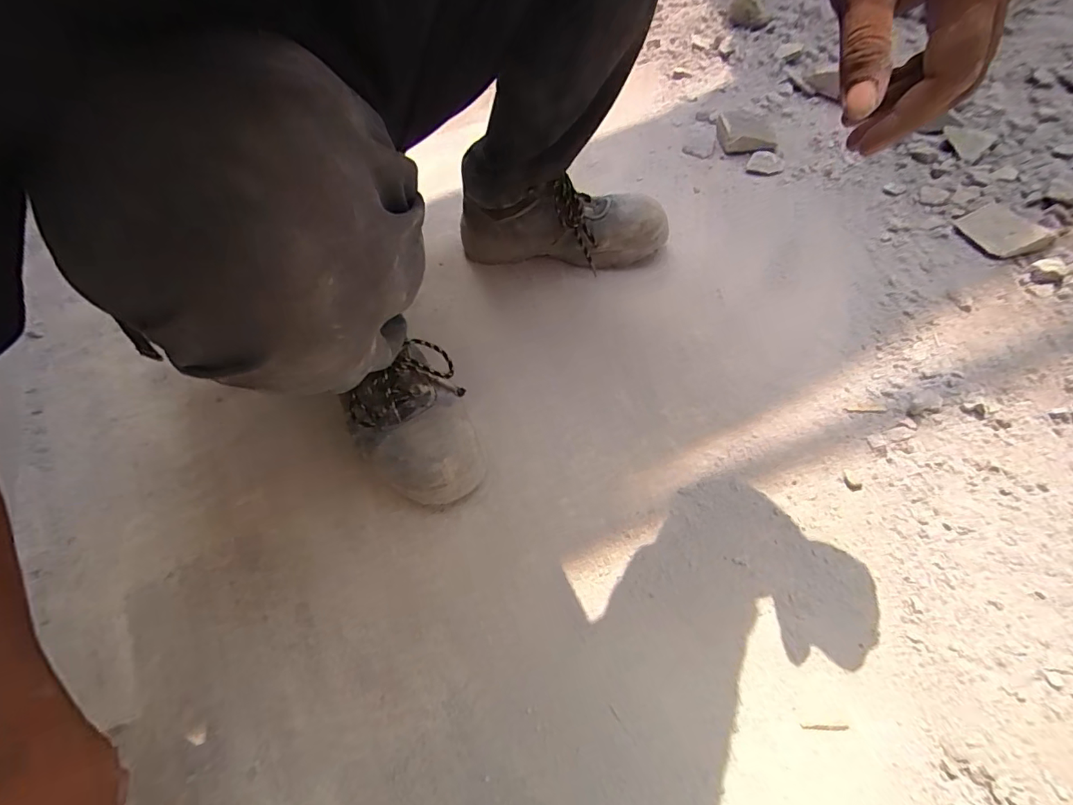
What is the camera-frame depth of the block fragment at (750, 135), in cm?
80.2
